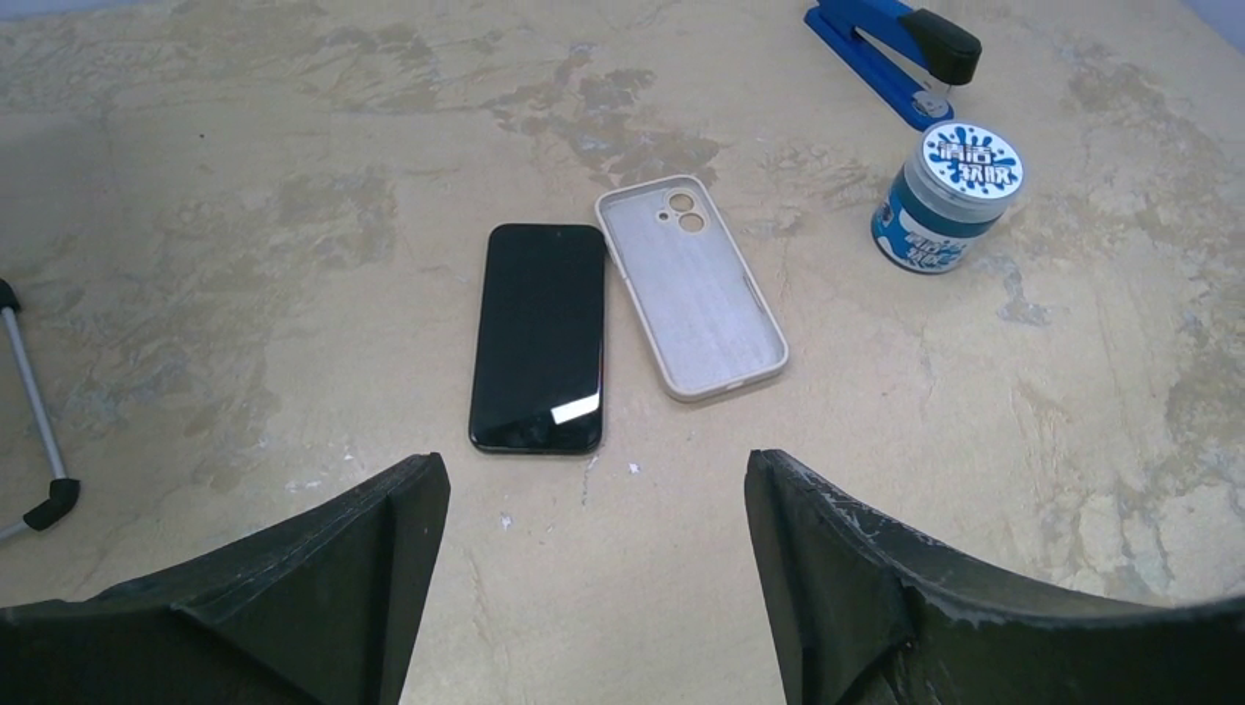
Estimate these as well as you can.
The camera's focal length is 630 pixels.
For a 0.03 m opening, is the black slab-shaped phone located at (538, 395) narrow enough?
No
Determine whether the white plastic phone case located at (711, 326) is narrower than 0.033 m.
No
